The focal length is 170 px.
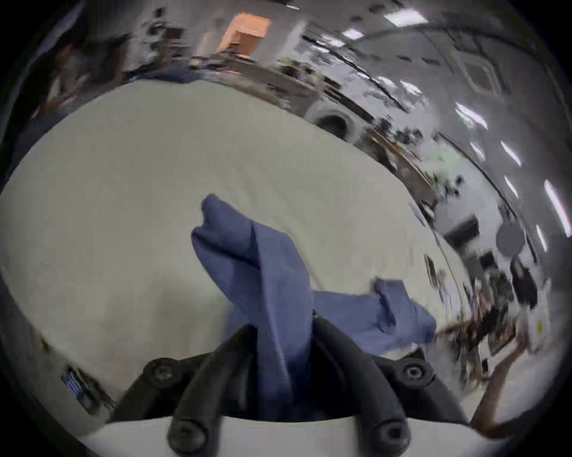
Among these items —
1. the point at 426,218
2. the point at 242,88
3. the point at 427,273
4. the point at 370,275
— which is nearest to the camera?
the point at 370,275

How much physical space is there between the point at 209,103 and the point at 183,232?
0.583 m

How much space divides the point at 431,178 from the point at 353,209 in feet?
16.740

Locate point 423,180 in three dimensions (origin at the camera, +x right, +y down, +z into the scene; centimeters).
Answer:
(187.1, -66.8, 175.9)

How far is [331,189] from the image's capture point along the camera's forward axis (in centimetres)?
50.5

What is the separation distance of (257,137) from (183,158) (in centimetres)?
27.0

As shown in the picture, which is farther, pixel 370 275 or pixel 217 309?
pixel 370 275

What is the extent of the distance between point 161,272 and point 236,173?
24.7 centimetres

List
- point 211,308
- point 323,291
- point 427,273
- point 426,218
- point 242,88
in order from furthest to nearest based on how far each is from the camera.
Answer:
point 426,218 > point 242,88 > point 427,273 > point 323,291 > point 211,308

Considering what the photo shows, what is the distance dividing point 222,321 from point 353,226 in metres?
0.397

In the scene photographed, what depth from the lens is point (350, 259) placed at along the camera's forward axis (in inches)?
14.61

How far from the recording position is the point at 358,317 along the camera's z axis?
27.7 centimetres

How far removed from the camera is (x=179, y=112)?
374mm

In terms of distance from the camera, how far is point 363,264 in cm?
38.4

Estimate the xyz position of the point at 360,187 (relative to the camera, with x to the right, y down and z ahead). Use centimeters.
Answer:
(30.4, -17.0, 64.2)

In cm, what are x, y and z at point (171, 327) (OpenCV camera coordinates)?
(-13.7, 11.8, 14.9)

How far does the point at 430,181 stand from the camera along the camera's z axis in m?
3.498

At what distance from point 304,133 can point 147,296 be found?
32.14 inches

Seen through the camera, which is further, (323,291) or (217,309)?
(323,291)

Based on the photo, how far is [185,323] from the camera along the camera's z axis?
6.36 inches

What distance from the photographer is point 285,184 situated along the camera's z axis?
40.5 cm

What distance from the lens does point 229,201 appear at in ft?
0.966
